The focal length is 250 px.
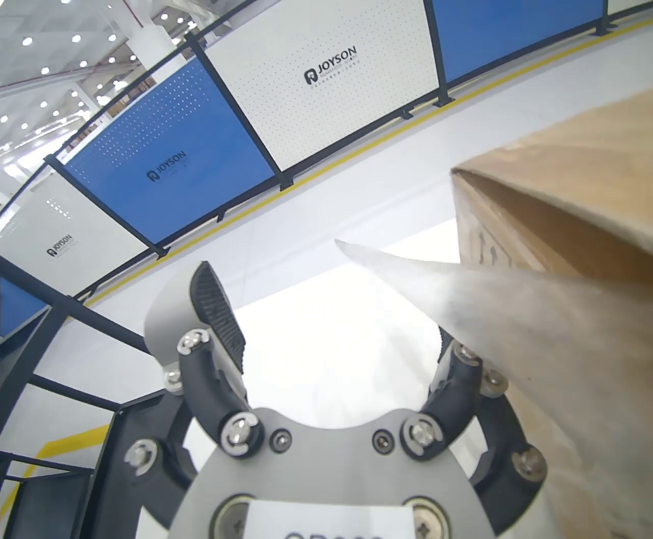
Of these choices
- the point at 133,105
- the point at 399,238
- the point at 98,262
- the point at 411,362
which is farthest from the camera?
the point at 98,262

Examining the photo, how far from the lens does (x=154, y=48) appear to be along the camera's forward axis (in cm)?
367.9

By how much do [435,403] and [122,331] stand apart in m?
0.579

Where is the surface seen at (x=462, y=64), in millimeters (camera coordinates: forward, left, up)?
(1720, -974, 1544)

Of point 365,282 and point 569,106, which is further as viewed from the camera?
point 569,106

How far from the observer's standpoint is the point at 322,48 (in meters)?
1.579

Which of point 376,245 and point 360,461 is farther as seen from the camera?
point 376,245

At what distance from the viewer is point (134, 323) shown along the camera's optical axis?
68.20 inches

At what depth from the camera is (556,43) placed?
64.01 inches

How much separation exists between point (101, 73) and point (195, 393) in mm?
6754

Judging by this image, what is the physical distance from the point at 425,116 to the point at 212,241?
6.586ft

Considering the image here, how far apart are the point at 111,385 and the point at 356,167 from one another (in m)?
2.130

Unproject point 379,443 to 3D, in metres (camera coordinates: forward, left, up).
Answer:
(0.061, -0.012, -0.044)

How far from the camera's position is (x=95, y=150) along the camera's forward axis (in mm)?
1729

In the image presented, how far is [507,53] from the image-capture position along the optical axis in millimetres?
1677

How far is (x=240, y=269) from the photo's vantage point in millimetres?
1618

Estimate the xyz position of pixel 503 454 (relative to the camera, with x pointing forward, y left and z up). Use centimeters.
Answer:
(6.5, -4.9, -5.3)

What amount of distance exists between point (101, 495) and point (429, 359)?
2.723ft

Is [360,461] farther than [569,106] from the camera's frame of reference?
No

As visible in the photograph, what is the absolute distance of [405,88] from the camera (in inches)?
70.87

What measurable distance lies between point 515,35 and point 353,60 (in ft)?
4.037

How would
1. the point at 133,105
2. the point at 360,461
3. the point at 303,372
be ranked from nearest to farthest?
1. the point at 360,461
2. the point at 303,372
3. the point at 133,105

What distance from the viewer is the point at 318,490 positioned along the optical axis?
5.3cm
